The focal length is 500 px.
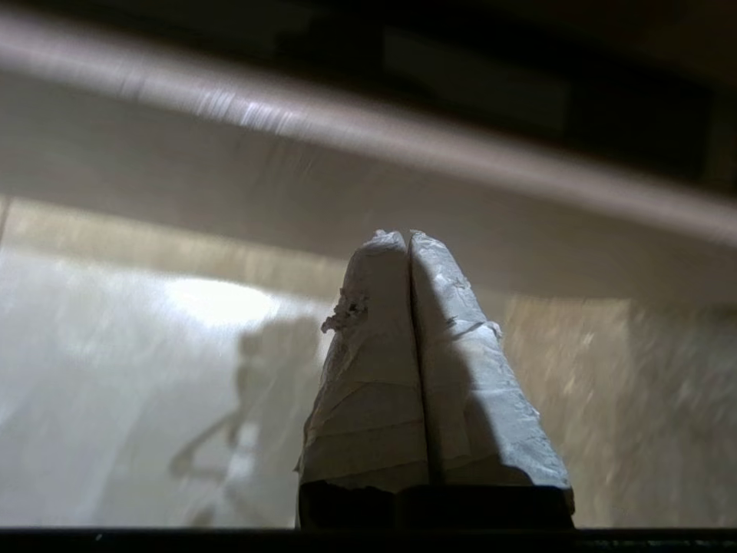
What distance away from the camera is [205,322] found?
0.530 meters

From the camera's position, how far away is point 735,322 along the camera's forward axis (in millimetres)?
318

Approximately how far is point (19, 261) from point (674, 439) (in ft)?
1.981

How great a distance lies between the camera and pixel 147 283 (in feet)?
1.698

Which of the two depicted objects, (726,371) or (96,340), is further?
(96,340)

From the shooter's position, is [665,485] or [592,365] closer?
[665,485]

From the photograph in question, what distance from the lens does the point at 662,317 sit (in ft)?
1.238

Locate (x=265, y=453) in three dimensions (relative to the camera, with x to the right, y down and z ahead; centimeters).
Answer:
(-11.4, 19.4, 53.7)

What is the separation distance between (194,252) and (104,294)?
10.0 cm

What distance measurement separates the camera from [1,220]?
48.7 cm

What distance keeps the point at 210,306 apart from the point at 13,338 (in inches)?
7.64

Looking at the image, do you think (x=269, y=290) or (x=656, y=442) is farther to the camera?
(x=269, y=290)

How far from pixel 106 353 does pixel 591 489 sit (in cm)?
48.4

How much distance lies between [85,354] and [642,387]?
0.520 m

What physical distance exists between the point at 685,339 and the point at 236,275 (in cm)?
42.1

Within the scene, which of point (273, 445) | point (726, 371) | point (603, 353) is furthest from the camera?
point (273, 445)

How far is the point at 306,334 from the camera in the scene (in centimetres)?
55.5

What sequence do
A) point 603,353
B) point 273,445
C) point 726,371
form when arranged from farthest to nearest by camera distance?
point 273,445 → point 603,353 → point 726,371

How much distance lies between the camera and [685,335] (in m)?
0.355

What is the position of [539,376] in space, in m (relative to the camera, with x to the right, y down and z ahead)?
(0.179, 0.105, 0.519)

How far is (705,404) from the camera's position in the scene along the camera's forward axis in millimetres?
330

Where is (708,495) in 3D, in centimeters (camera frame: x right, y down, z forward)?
(22.1, 14.3, 31.8)

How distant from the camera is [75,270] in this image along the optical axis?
50.2 cm
